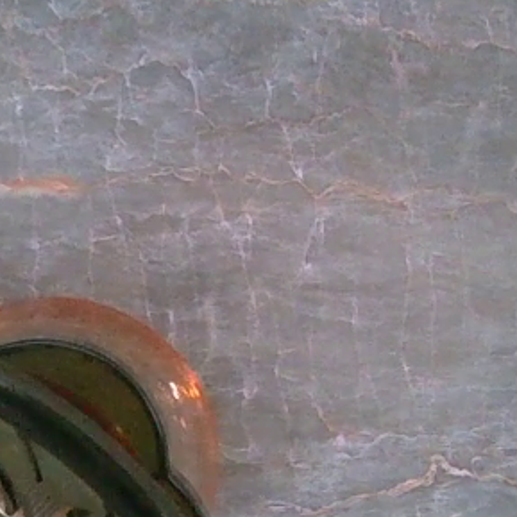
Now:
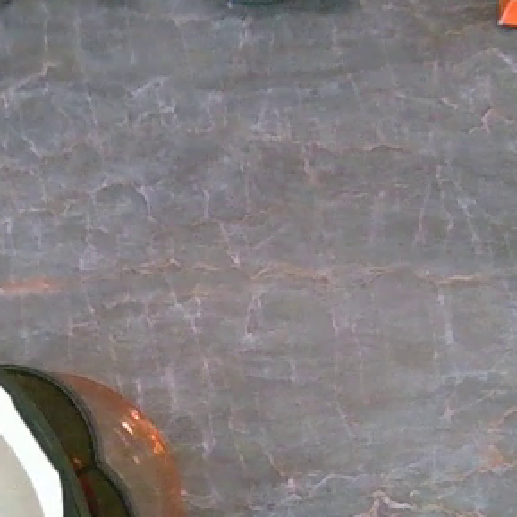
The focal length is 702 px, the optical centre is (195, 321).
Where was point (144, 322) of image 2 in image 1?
[182, 241]
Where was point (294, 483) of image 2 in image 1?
[343, 441]
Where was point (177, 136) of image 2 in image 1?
[238, 7]
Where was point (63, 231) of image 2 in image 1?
[87, 119]
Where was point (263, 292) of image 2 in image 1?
[328, 215]
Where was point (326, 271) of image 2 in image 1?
[405, 195]
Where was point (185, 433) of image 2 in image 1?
[223, 376]
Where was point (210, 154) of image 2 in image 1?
[277, 34]
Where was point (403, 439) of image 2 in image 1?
[471, 399]
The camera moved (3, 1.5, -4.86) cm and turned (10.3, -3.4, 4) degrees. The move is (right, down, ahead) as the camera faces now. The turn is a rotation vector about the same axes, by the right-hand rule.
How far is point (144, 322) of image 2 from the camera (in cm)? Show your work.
Match in image 1: (182, 241)
Lens distortion: small
Without the rotation = (182, 241) rotated by (-10.3, 3.4, -4) degrees = (223, 367)
Parallax in x = 223 − 144 = 79 px
Pixels from centre = 223 − 195 = 28 px
Depth = (focal length × move right − pixels from centre × move ahead) / parallax = (702 × 3 − 28 × (-4.86)) / 79 = (2106 − (-136.08)) / 79 = 2242.08 / 79 = 28.4 cm
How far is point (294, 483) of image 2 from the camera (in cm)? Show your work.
Match in image 1: (343, 441)
Lens distortion: small
Without the rotation = (343, 441) rotated by (-10.3, 3.4, -4) degrees = (409, 566)
Parallax in x = 409 − 294 = 115 px
Pixels from centre = 409 − 195 = 214 px
Depth = (focal length × move right − pixels from centre × move ahead) / parallax = (702 × 3 − 214 × (-4.86)) / 115 = (2106 − (-1040.04)) / 115 = 3146.04 / 115 = 27.4 cm
